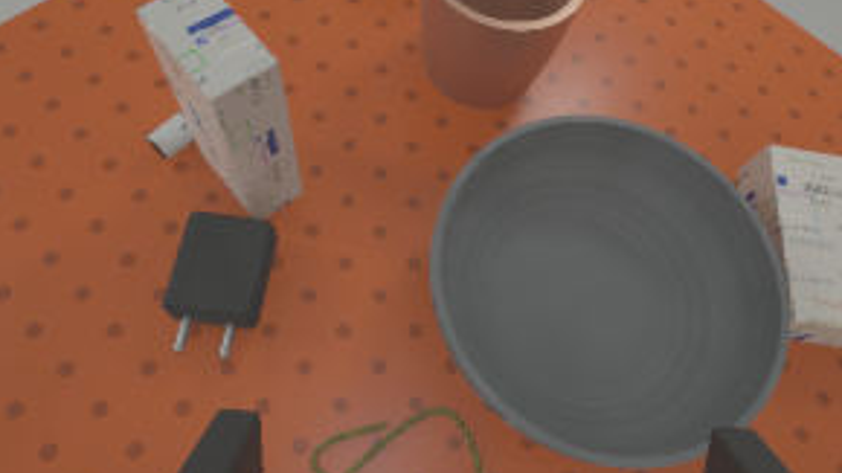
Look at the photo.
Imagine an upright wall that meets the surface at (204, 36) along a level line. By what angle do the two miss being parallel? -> 90 degrees
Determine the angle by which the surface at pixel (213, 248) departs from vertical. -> 90 degrees
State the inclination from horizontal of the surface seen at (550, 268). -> 0 degrees
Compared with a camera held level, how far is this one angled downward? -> 67 degrees
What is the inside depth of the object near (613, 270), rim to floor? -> 4.3 cm
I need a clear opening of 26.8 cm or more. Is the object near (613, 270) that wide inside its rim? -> no
